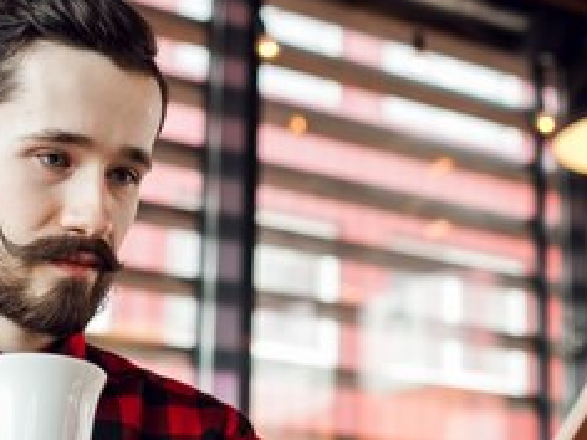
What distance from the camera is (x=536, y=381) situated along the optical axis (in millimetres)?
5318

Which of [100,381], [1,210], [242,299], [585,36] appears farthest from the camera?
[585,36]

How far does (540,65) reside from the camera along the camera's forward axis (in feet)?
18.1

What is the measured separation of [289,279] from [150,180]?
1.98 ft

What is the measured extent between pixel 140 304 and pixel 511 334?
1551 mm

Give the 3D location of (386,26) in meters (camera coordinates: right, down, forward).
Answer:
(0.36, -0.74, 5.28)

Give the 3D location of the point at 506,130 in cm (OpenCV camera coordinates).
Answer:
(84, -35, 547)

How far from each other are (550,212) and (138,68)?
14.0 feet

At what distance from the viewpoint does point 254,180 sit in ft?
15.2

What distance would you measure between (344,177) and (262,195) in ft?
1.21

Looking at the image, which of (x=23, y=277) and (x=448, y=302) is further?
(x=448, y=302)

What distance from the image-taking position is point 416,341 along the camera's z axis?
16.5 feet

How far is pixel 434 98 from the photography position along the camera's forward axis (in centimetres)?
527

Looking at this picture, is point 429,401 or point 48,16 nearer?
point 48,16

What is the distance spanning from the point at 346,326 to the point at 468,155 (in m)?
0.92

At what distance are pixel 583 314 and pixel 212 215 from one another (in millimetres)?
1674

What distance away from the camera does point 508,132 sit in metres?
5.49

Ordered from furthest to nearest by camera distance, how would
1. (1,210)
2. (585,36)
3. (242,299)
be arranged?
(585,36) > (242,299) > (1,210)

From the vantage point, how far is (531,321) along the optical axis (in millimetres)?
5369

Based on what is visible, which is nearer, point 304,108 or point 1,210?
point 1,210

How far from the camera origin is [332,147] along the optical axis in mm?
5029

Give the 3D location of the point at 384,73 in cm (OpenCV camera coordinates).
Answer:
(34, -55, 519)

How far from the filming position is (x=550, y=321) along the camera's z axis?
540 centimetres
